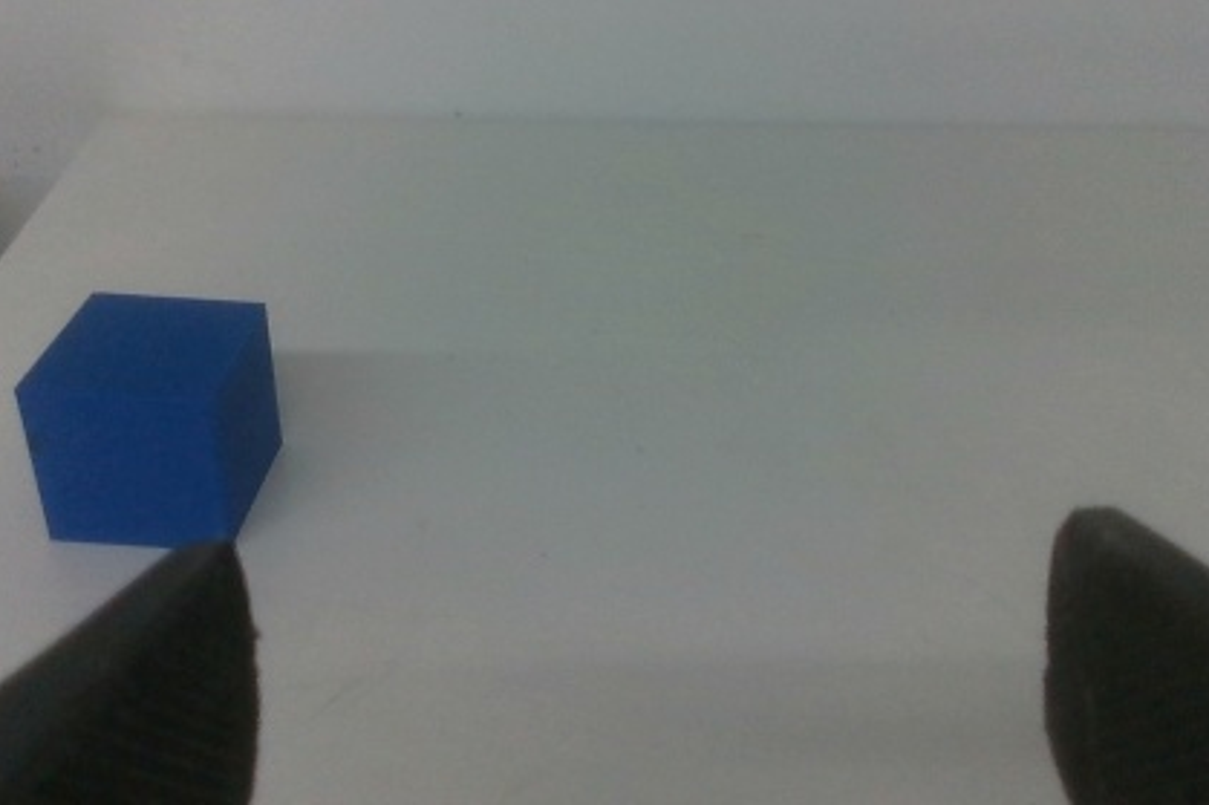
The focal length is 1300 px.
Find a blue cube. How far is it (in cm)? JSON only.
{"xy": [148, 411], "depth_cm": 34.2}
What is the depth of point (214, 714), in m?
0.106
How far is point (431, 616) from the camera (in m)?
0.343
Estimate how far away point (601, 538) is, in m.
0.371
